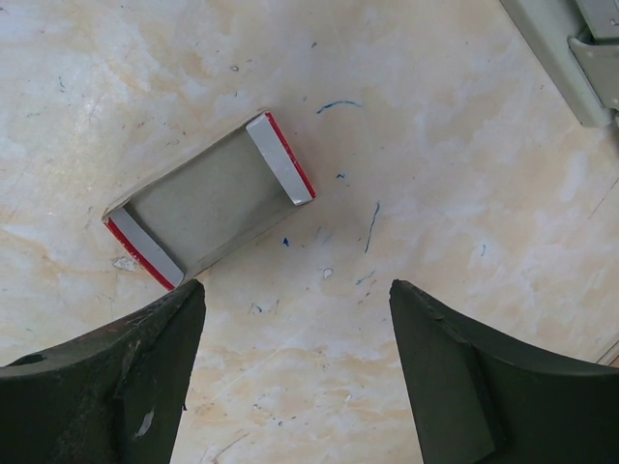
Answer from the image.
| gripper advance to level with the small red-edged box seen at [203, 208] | 2cm |
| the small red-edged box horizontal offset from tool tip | Left by 4cm |
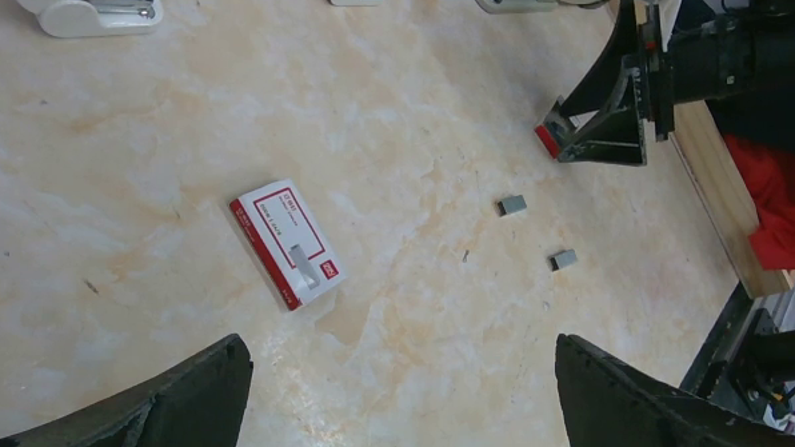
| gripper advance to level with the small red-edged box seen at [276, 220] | 13cm |
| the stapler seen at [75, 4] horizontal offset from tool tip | Left by 16cm |
